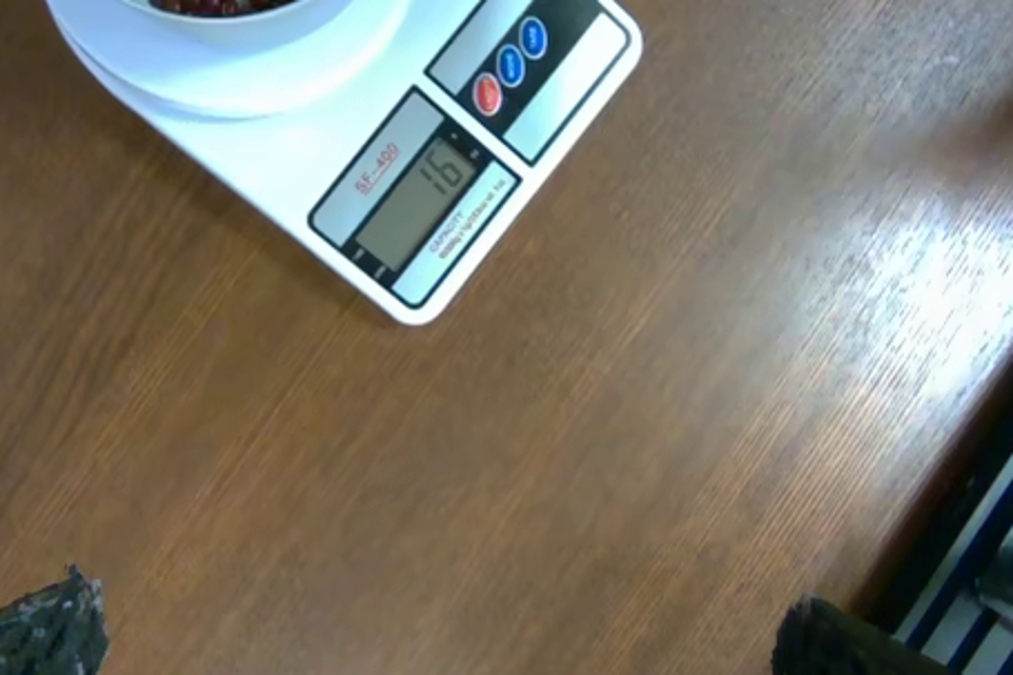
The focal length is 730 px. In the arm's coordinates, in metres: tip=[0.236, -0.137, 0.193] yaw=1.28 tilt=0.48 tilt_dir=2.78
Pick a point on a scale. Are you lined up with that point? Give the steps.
Scale: pixel (388, 128)
Where the gripper would land: (431, 468)
Offset right in the picture: about -0.018 m
Offset up in the picture: about 0.132 m
Picture right, in the arm's axes = (cos(yaw), sin(yaw)) = (cos(1.28), sin(1.28)) = (0.287, 0.958)
Picture up, in the arm's axes = (-sin(yaw), cos(yaw)) = (-0.958, 0.287)
Move = offset right * picture right + offset up * picture up = -0.018 * (0.287, 0.958) + 0.132 * (-0.958, 0.287) = (-0.132, 0.021) m
Goal = tip + move = (0.236, -0.137) + (-0.132, 0.021) = (0.104, -0.116) m
Distance to move = sqrt((-0.132)^2 + 0.021^2) = 0.134 m
Lined up (within 0.02 m)? 0.134 >= 0.02, so no
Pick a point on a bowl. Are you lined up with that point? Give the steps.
Bowl: pixel (259, 30)
Where the gripper would land: (431, 468)
Offset right in the picture: about -0.057 m
Offset up in the picture: about 0.147 m
Picture right, in the arm's axes = (cos(yaw), sin(yaw)) = (cos(1.28), sin(1.28)) = (0.287, 0.958)
Picture up, in the arm's axes = (-sin(yaw), cos(yaw)) = (-0.958, 0.287)
Move = offset right * picture right + offset up * picture up = -0.057 * (0.287, 0.958) + 0.147 * (-0.958, 0.287) = (-0.157, -0.012) m
Goal = tip + move = (0.236, -0.137) + (-0.157, -0.012) = (0.079, -0.149) m
Distance to move = sqrt((-0.157)^2 + (-0.012)^2) = 0.157 m
Lined up (within 0.02 m)? 0.157 >= 0.02, so no
